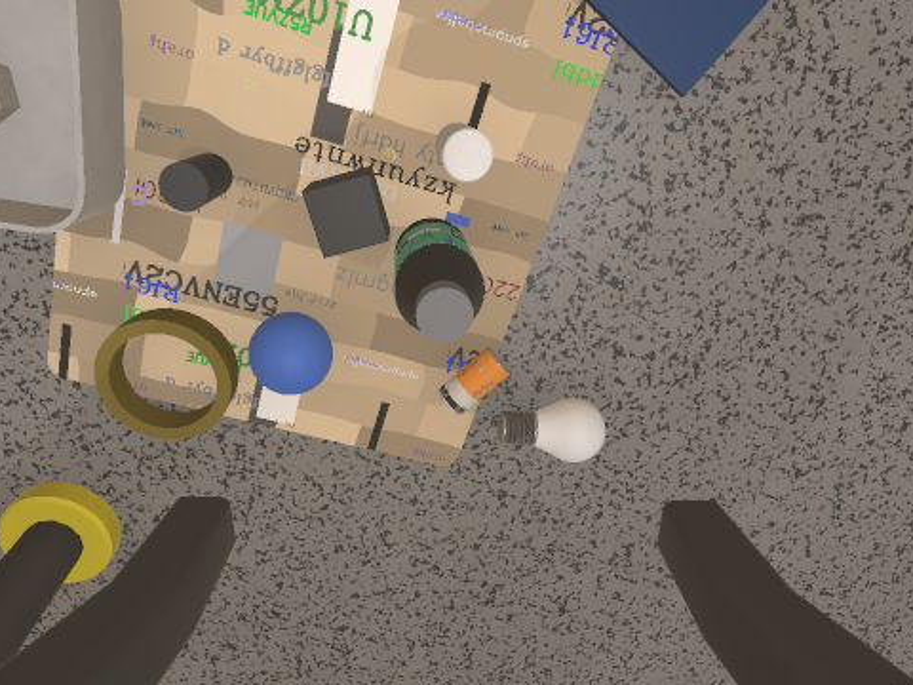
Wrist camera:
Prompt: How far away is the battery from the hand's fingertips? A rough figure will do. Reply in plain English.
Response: 13 inches, roughly.

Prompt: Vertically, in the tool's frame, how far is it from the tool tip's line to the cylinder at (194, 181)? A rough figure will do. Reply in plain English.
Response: Shift 1 inch up to line up.

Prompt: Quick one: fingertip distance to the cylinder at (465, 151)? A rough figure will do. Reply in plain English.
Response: The cylinder at (465, 151) is 11 inches away.

